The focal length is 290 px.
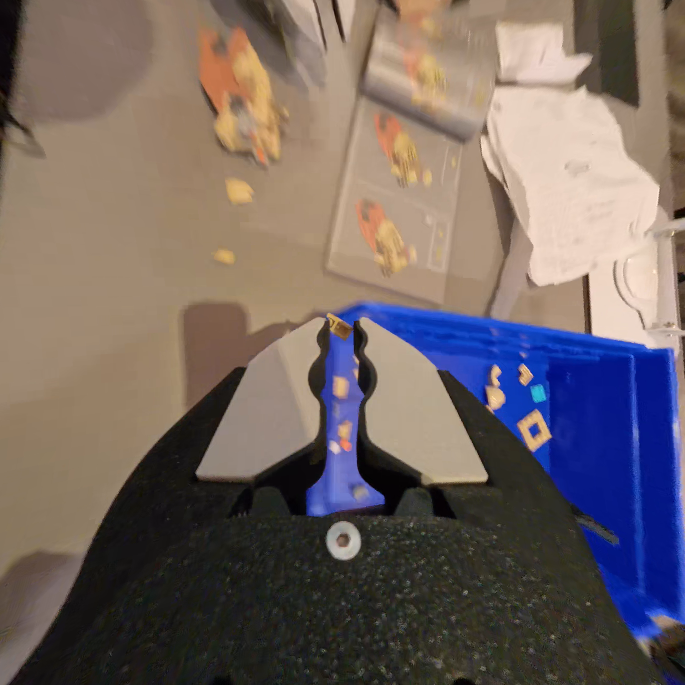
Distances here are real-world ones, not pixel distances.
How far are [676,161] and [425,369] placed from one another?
10.009 ft

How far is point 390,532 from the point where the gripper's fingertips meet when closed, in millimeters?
103

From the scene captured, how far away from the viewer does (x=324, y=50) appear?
22.3 cm

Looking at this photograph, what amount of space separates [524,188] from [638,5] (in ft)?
1.448

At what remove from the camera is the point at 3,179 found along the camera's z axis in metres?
0.204

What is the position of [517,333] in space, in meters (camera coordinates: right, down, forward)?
(0.124, -0.006, 0.204)

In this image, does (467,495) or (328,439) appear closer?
(467,495)

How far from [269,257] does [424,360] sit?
0.646 ft

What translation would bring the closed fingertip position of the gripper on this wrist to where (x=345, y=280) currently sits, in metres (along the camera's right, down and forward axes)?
(0.003, -0.049, 0.127)

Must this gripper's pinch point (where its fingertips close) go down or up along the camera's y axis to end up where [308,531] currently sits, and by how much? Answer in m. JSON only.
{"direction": "down", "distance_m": 0.043}

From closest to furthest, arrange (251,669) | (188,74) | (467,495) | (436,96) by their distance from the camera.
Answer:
1. (251,669)
2. (467,495)
3. (188,74)
4. (436,96)

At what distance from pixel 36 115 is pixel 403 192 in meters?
0.299

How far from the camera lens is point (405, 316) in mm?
177

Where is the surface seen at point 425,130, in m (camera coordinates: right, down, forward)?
(0.088, -0.224, 0.303)

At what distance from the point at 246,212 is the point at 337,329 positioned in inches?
6.74

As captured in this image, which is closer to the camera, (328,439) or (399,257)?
(328,439)

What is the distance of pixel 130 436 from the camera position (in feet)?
0.700

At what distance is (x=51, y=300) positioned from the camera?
0.206 meters

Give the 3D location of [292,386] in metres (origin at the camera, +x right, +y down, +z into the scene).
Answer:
(-0.015, 0.014, 0.087)

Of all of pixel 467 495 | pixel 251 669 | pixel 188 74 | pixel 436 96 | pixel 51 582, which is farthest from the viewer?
pixel 436 96

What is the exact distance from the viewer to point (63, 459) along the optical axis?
201mm

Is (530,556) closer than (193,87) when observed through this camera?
Yes

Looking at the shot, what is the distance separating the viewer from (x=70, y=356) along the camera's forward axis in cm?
20.7

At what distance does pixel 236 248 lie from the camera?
246 mm

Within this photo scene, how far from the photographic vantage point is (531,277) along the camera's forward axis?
323 mm

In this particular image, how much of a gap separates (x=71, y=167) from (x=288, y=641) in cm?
31.5

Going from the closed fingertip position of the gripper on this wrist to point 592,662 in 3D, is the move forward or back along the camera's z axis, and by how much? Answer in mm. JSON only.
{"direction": "back", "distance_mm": 106}
